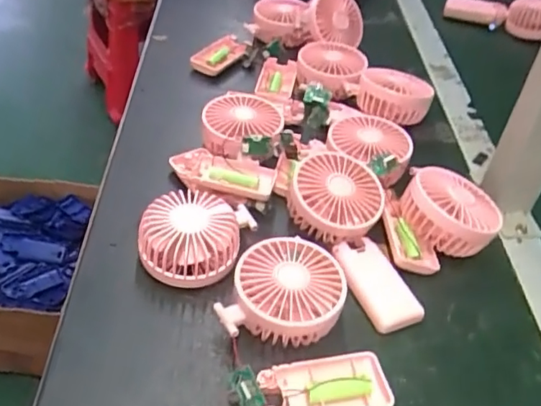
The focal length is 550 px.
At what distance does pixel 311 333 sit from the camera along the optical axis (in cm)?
43.5

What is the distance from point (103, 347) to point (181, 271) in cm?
8.7

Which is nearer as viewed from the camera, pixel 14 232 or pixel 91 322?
pixel 91 322

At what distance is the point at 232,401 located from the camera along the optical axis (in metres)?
0.402

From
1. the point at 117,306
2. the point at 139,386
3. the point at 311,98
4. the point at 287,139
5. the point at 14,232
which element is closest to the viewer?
the point at 139,386

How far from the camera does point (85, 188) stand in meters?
1.202

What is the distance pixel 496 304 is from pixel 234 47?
1.573ft

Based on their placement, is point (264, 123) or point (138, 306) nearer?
point (138, 306)

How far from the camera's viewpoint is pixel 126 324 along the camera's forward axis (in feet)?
1.445

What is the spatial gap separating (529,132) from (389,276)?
0.202m

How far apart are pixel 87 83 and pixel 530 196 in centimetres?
159.8

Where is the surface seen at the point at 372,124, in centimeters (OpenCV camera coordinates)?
(11.6, -9.0, 64.1)

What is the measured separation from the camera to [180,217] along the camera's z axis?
0.470m

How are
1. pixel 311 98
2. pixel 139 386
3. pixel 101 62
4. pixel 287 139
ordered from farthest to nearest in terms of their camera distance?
pixel 101 62 → pixel 311 98 → pixel 287 139 → pixel 139 386

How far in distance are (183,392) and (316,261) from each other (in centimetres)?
14.6

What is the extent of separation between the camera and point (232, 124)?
23.27 inches

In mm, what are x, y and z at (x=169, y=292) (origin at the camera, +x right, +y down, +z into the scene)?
(-87, 77, 469)

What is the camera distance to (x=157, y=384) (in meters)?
0.402

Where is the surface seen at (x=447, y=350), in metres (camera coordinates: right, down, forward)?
(0.145, 0.121, 0.464)

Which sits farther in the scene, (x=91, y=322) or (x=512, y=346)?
(x=512, y=346)

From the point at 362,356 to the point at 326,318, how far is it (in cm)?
4.6

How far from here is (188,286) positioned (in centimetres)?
46.4

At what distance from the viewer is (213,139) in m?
0.573
